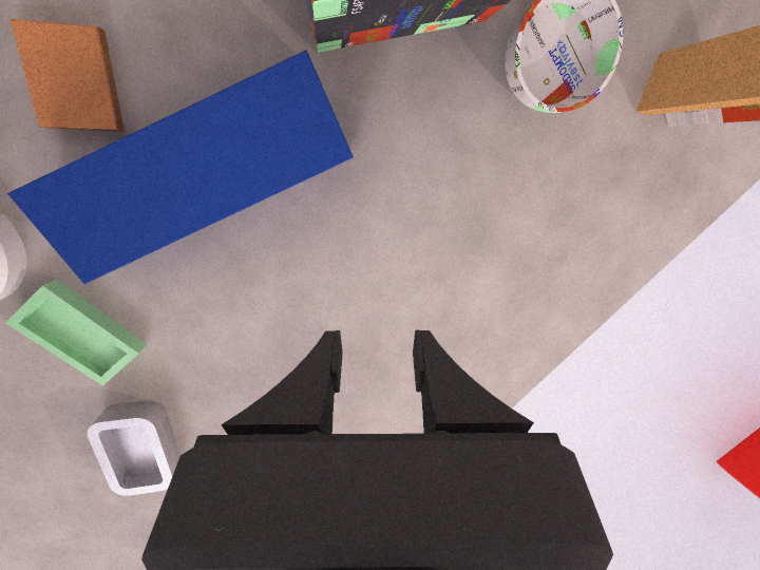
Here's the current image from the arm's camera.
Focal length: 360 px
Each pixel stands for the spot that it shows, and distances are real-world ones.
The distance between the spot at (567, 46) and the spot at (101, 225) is 33.4 centimetres.
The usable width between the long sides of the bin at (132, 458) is 3.6 centimetres.
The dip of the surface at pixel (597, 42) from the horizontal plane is 74 degrees.
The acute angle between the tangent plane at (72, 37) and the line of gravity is 90 degrees.
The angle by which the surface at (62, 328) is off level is 0 degrees.
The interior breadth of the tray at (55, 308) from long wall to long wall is 3.1 centimetres.
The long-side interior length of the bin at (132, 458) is 6.7 centimetres.
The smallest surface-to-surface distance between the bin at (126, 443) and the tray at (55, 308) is 2.9 centimetres.
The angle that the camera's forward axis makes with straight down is 22 degrees.
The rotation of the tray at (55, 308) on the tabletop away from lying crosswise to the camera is 50 degrees.
